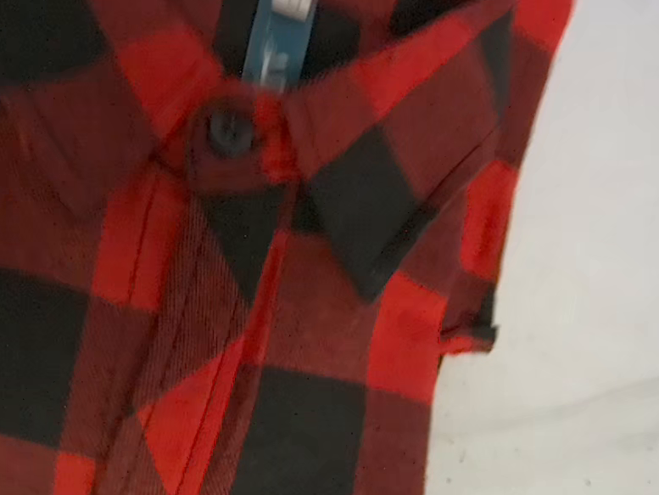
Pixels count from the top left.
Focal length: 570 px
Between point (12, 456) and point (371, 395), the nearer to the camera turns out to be point (12, 456).
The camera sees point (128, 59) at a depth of 14.0 centimetres.
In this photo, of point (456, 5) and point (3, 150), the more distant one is point (456, 5).
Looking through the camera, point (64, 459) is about 13.5 centimetres away.
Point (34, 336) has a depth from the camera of 13.5 centimetres.
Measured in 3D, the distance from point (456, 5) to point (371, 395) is 11.0 centimetres.
